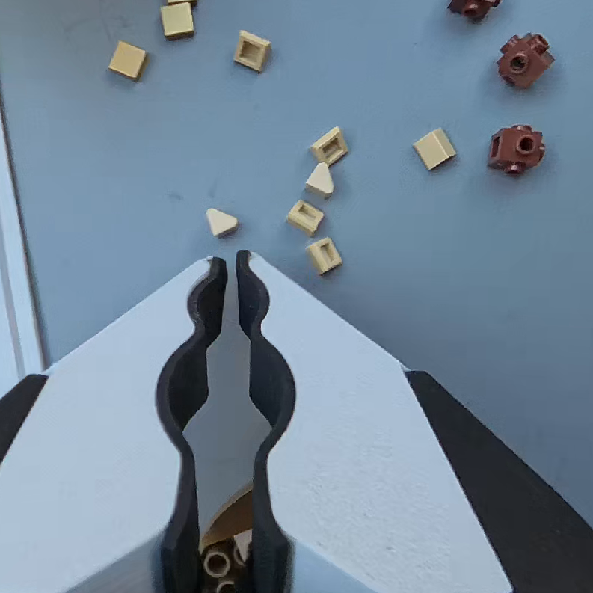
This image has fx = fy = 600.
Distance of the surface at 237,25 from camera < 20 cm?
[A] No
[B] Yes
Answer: [B]
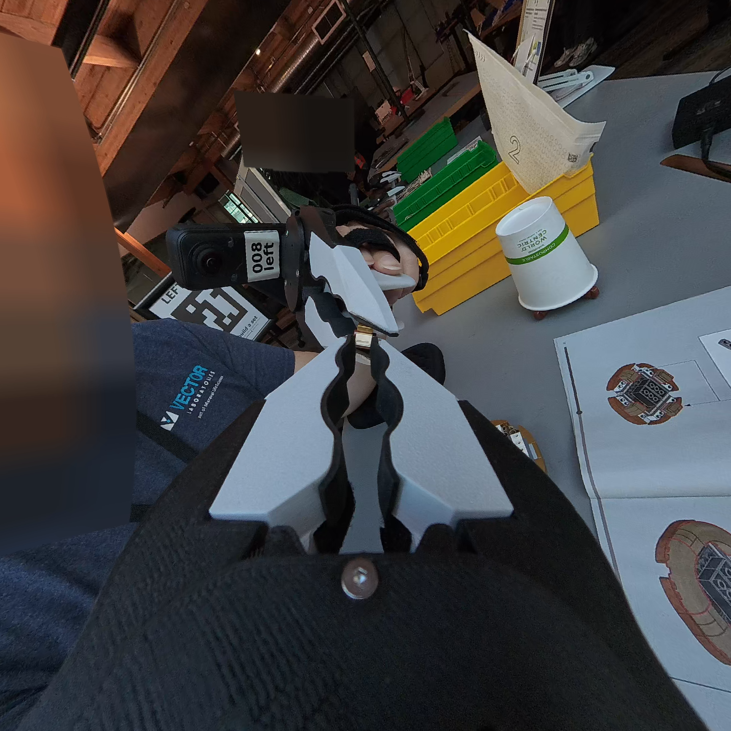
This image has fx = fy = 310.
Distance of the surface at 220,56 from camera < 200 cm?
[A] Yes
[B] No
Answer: [B]
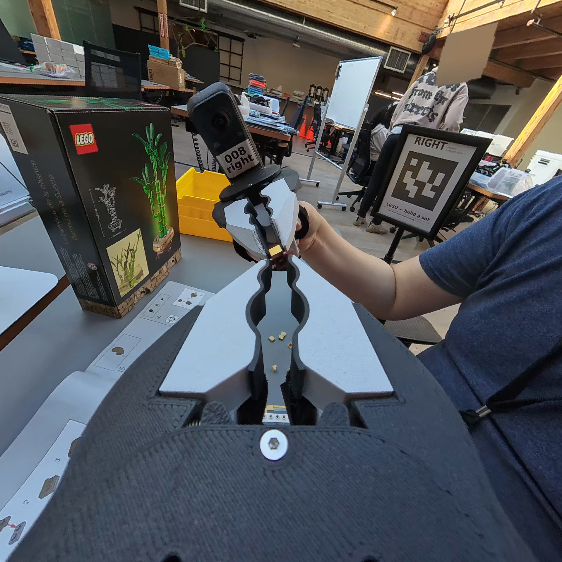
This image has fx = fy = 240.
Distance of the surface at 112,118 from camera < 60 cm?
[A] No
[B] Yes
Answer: [B]
